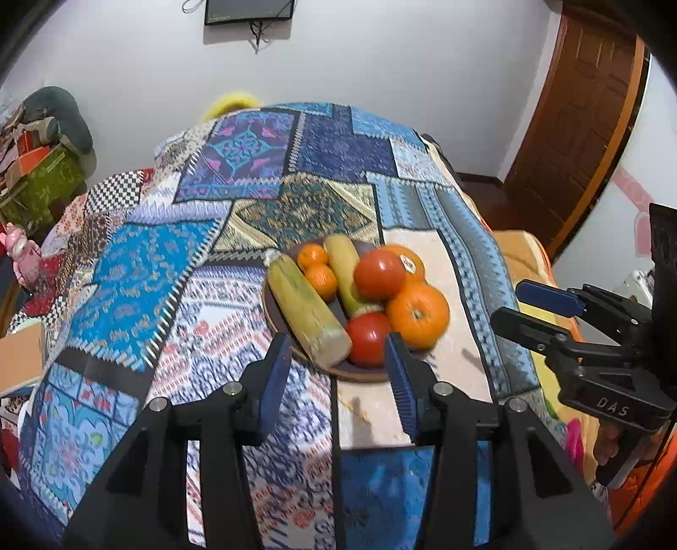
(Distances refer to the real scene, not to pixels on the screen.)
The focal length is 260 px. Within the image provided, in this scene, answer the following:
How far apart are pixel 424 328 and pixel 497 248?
216 millimetres

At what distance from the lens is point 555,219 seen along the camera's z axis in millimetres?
1394

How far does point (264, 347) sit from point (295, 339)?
0.124ft

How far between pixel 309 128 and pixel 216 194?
24.5 cm

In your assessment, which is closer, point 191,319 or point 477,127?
point 191,319

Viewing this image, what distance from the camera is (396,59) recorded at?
3.352 ft

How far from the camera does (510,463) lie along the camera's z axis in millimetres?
44

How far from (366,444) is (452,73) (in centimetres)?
178.1

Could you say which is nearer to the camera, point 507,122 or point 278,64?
point 278,64

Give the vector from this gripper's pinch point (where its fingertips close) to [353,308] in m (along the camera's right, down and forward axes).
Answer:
(0.014, -0.001, 0.117)

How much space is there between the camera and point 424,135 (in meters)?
1.437

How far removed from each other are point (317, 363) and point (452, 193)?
0.426 meters

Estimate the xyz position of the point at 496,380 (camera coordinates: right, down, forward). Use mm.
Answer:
(170, 118, 229)

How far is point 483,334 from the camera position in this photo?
0.272 metres

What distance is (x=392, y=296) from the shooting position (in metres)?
0.235

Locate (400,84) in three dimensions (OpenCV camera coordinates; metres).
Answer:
(0.338, -1.058, 1.156)

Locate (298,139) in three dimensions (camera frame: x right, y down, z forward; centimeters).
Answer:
(-8.1, -26.1, 45.7)

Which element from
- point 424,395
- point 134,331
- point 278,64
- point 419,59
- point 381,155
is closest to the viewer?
point 424,395

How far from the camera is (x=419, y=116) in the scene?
135.1 centimetres

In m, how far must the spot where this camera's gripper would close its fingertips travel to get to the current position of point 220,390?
0.069

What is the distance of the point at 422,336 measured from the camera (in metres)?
0.219

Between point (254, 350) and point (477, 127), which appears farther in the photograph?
point (477, 127)

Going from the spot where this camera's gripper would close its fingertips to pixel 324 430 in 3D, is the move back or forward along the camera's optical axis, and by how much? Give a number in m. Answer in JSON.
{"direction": "forward", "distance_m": 0.046}

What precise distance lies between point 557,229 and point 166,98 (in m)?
2.540

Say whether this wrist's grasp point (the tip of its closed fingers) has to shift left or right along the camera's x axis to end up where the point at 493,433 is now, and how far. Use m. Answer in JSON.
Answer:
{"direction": "right", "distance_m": 0.049}

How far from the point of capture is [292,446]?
16.1cm

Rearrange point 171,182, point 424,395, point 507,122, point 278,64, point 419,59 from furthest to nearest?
point 507,122 > point 419,59 > point 278,64 > point 171,182 > point 424,395
